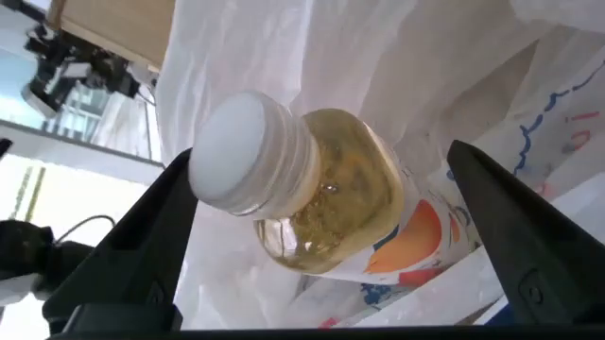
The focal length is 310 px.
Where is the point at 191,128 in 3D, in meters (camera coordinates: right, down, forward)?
(-0.054, -0.020, 0.152)

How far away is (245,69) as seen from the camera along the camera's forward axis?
0.484ft

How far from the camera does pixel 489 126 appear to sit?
0.196m

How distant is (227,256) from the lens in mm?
225

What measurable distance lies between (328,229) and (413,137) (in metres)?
0.132

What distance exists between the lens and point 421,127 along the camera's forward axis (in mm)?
216

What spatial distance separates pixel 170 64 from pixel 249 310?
190mm

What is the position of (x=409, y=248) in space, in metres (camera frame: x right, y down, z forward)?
(0.052, 0.038, 0.147)

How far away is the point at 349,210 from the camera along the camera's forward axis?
4.70 inches

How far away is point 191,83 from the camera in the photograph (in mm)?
143

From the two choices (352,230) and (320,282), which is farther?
(320,282)

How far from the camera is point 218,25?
131mm

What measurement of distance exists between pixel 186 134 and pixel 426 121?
0.157m

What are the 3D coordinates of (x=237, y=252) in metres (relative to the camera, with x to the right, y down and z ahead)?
(-0.047, 0.062, 0.229)

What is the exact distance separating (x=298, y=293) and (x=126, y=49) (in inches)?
20.42

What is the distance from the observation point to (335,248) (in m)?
0.120

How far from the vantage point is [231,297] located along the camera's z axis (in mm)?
237

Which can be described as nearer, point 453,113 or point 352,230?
point 352,230

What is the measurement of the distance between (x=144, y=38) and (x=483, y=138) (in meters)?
0.556
